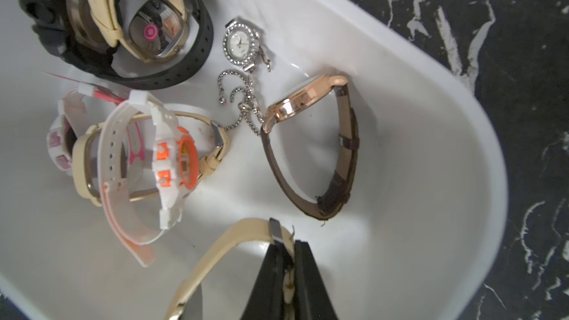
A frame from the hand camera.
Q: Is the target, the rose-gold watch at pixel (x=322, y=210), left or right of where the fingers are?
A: right
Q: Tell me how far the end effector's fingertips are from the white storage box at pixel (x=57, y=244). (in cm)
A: 12.3 centimeters
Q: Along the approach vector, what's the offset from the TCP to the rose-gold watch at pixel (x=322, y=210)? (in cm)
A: 3.1 centimeters
